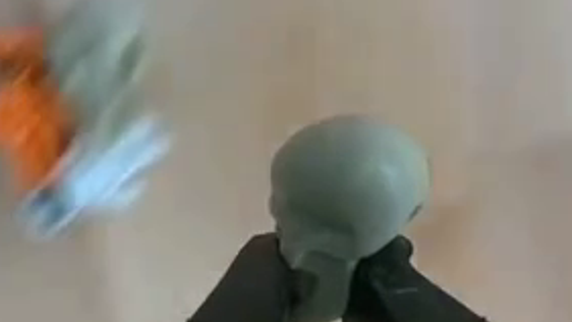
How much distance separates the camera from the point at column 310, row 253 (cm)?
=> That's 9.4 centimetres.
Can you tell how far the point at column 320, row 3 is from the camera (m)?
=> It's 0.158 metres away.
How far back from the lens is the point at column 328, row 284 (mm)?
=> Close to 95 millimetres.
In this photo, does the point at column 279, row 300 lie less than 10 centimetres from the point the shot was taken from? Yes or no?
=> Yes.
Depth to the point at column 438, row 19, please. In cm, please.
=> 16.1 centimetres or so.
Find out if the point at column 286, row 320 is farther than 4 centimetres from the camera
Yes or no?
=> Yes.
